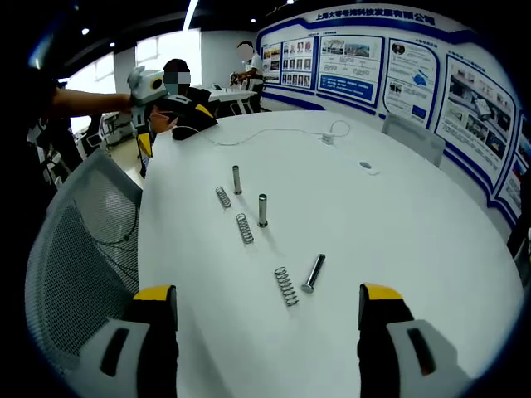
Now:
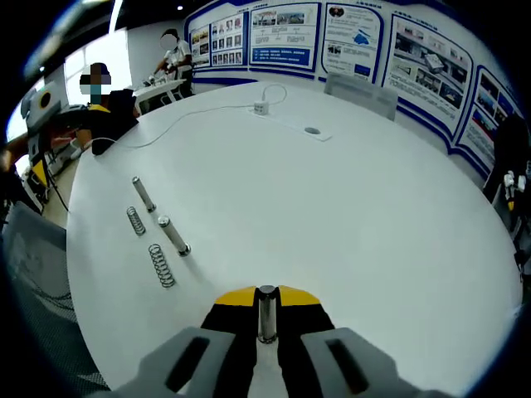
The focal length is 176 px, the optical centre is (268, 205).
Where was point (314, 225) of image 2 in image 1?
[354, 230]
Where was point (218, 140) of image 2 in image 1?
[293, 157]
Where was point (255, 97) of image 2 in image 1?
[324, 128]
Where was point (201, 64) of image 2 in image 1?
[271, 80]
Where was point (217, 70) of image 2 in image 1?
[286, 89]
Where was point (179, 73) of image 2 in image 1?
[250, 85]
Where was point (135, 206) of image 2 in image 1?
[224, 186]
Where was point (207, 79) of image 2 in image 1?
[276, 95]
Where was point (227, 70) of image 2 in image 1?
[295, 91]
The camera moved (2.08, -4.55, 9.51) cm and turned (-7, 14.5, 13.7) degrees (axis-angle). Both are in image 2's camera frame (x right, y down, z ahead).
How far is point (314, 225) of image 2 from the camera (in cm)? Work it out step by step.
In image 1: (354, 230)
Lens distortion: too large to triangulate
Depth by eye ~ 21.1 cm
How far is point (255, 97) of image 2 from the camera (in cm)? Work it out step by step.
In image 1: (324, 128)
Lens distortion: too large to triangulate
Depth by eye ~ 61.9 cm
